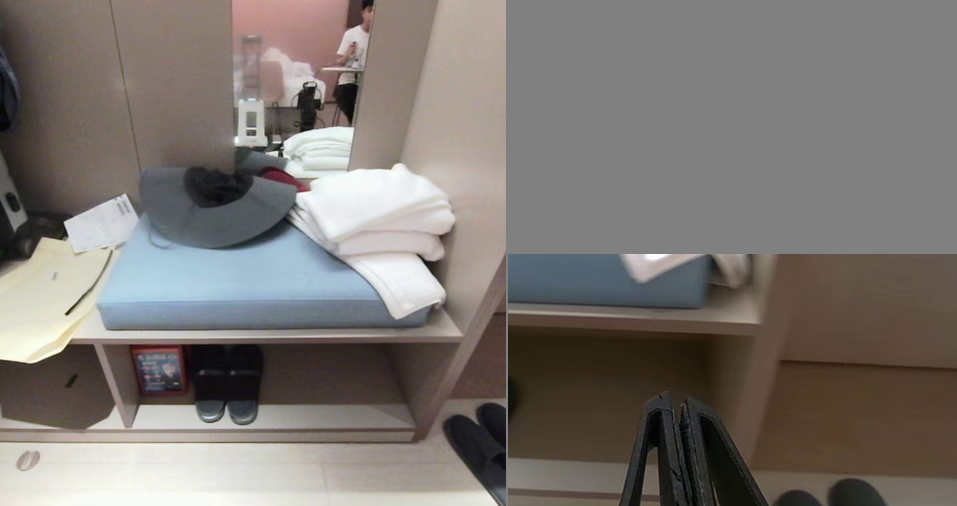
Prompt: I'm trying to figure out if the point at x=746, y=441 or the point at x=523, y=364 is closer to the camera. Which?
Response: the point at x=746, y=441

Prompt: Which of the point at x=790, y=286 and the point at x=836, y=424 is the camera farther from?
Response: the point at x=836, y=424

Prompt: How far are the point at x=907, y=354 and the point at x=836, y=424 from each other? Round it. Spell it out.
Response: thirty-three centimetres

Prompt: How far away from the viewer does the point at x=907, y=354 sit? Round it. Spell it out.
Response: one hundred thirty-three centimetres

Prompt: If I'm looking through this camera, how far away is the point at x=881, y=381? Round it. Spell it out.
Response: one hundred twenty-nine centimetres

Prompt: Is the point at x=767, y=297 more distant from the camera than 20 centimetres? True or false?
Response: true

